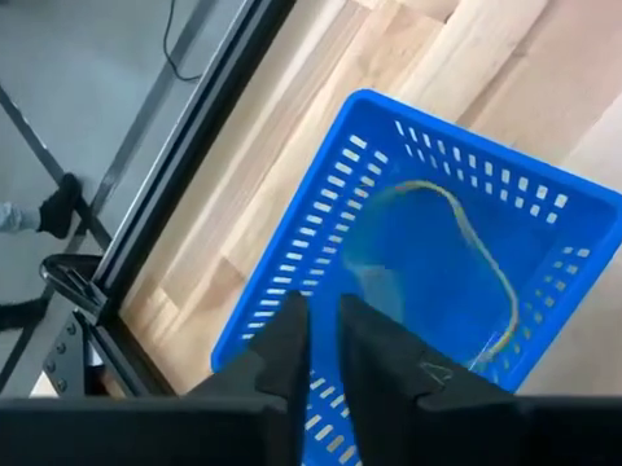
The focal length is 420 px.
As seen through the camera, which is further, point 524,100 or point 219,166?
point 219,166

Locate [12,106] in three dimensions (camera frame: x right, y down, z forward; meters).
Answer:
(-1.507, -0.638, 2.013)

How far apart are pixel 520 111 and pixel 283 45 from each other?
148mm

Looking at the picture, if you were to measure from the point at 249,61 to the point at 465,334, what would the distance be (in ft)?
0.68

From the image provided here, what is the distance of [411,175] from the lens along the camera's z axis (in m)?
0.22

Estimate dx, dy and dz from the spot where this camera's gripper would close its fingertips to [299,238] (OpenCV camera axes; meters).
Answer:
(-0.009, -0.017, 0.097)

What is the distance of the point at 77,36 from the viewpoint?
180.5cm

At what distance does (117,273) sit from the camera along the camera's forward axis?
0.997 feet

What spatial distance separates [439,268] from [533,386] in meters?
0.07

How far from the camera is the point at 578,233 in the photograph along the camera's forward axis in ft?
0.54

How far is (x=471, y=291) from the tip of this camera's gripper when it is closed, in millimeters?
122

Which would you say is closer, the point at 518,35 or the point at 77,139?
the point at 518,35

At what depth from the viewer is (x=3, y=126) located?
2.04m

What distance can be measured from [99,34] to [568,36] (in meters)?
1.99

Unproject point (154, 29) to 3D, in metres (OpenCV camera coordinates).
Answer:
(-0.598, -0.780, 1.567)

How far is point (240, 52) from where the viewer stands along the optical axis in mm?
260

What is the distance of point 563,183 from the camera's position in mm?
144

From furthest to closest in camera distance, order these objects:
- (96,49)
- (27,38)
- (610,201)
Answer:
(27,38) > (96,49) > (610,201)

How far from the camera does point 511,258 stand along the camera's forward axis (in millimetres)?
200

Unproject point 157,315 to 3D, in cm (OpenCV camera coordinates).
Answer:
(-11.4, 6.1, 30.3)

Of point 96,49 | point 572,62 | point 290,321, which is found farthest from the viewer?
point 96,49

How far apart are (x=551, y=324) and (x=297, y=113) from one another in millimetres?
181

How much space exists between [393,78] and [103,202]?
165.3cm

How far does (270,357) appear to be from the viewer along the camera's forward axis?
69 mm

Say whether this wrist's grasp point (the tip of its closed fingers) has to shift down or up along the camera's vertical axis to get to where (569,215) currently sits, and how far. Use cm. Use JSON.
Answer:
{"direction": "up", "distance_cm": 2.7}

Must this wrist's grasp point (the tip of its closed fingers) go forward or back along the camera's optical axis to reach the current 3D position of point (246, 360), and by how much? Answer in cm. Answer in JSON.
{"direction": "back", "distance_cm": 4.1}

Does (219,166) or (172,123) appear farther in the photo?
(172,123)
